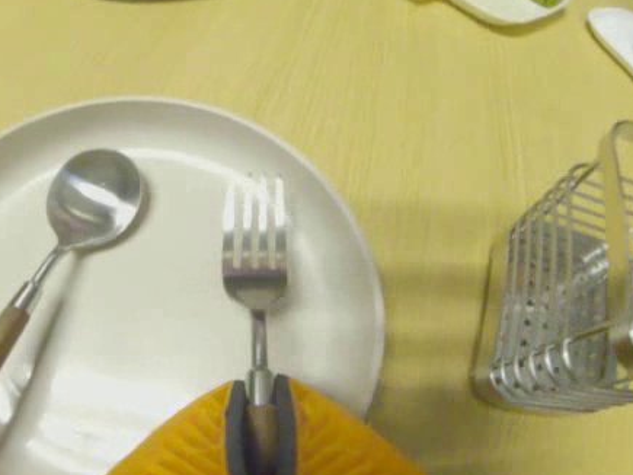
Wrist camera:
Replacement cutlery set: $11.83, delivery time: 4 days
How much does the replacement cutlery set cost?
The replacement cutlery set costs $11.83.
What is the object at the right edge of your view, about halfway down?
A metal wire basket
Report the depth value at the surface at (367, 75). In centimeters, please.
Estimated at 28.3 cm.
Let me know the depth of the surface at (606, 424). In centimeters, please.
That's 20.5 cm.
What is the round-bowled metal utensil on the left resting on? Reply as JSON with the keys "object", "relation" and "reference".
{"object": "spoon", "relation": "on", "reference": "plate"}
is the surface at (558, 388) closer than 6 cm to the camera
No.
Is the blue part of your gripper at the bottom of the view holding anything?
It's orange, not blue; a fork is there.
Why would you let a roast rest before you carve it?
So it keeps more of its juices
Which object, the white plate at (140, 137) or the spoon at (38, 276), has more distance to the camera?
The white plate, by depth.
